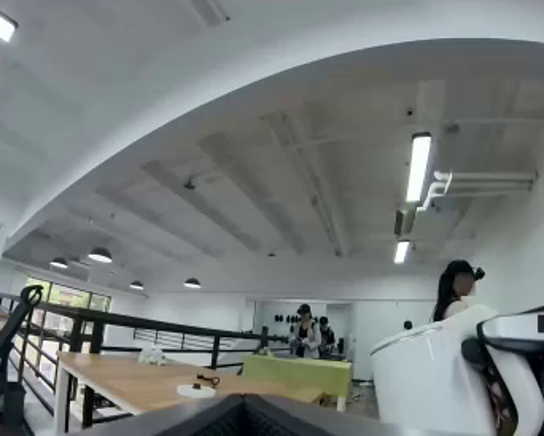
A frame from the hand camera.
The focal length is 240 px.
Under 1.3 m from the camera, the table located at x=164, y=385? Return a boolean.
true
How far away does point x=196, y=245 sit from the point where this was shot in meters?
7.37 m
How far does the camera sit from point x=287, y=291 in meters?
6.82 m
Need the farther of point x=177, y=233 and point x=228, y=139 from the camera.
point x=177, y=233
Which is nearest the camera out of point x=153, y=371 and point x=237, y=258?
point x=153, y=371
Estimate how far point x=196, y=245 lies from the table located at x=164, y=385 in the physical scene. (Unit: meters)
6.89 m
Estimate the camera's range to point x=393, y=199. (Unit: meters)
4.47 m
Find the real distance, not the image one, between point x=228, y=139 and point x=287, y=291. (Unit: meters)
4.68 m
